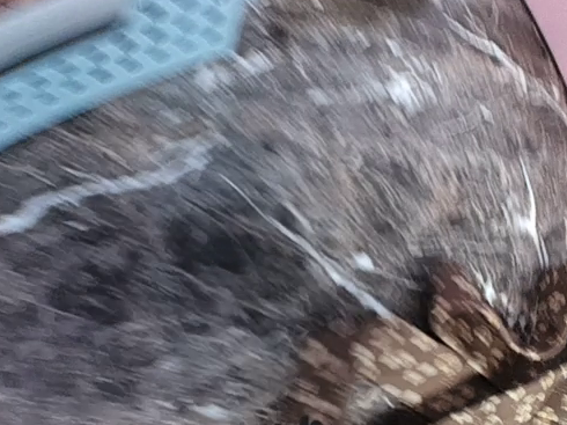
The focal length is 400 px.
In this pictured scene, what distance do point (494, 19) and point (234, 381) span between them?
0.33 m

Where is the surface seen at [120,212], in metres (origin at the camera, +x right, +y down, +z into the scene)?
(-0.076, 0.000, 0.175)

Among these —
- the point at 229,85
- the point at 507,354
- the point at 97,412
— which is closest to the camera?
the point at 97,412

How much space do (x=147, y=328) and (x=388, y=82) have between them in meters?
0.19

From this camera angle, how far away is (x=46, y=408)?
14.1cm

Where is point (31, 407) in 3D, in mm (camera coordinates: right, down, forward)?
(-115, 86, 140)

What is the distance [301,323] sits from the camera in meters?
0.17

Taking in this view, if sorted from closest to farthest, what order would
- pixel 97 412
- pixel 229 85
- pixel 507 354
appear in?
pixel 97 412 → pixel 507 354 → pixel 229 85

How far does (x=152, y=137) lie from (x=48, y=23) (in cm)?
8.4

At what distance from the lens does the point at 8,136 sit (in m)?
0.17

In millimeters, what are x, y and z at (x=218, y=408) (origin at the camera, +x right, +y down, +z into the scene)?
(-29, 85, 157)

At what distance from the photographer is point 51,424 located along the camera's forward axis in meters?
0.14

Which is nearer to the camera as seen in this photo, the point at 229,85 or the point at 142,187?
the point at 142,187

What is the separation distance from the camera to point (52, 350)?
5.91 inches

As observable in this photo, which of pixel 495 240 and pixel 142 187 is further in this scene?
pixel 495 240

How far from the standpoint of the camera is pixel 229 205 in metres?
0.19

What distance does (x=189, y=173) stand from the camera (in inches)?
7.38

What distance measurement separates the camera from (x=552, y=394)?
16.8 centimetres

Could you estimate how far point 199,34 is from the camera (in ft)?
0.59

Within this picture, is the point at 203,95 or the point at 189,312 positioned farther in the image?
the point at 203,95

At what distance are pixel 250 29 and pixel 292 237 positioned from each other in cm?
12.9

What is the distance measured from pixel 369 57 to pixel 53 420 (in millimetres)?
262

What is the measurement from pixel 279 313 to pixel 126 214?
0.08 m
